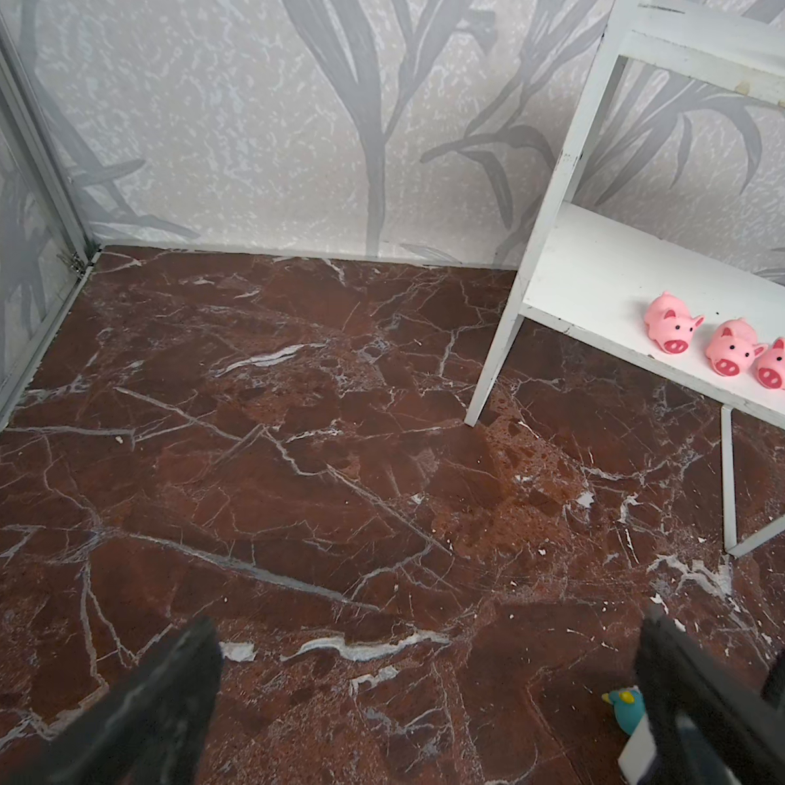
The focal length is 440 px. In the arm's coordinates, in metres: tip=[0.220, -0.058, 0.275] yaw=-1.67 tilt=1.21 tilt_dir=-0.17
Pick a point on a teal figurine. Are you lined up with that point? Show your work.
Teal figurine: at (624, 698)
Going straight down, the gripper lands at: (356, 762)
Gap right in the picture ≈ 0.187 m
Gap up in the picture ≈ 0.031 m
Picture right, in the arm's axes = (cos(yaw), sin(yaw)) = (cos(-1.67), sin(-1.67)) = (-0.099, -0.995)
Picture up, in the arm's axes = (-sin(yaw), cos(yaw)) = (0.995, -0.099)
Move = gap right * picture right + gap up * picture up = 0.187 * (-0.099, -0.995) + 0.031 * (0.995, -0.099) = (0.012, -0.189) m
Target = tip + move = (0.220, -0.058) + (0.012, -0.189) = (0.232, -0.247) m
Distance to move = sqrt(0.012^2 + (-0.189)^2) = 0.189 m
Lined up (within 0.02 m)? 0.189 >= 0.02, so no
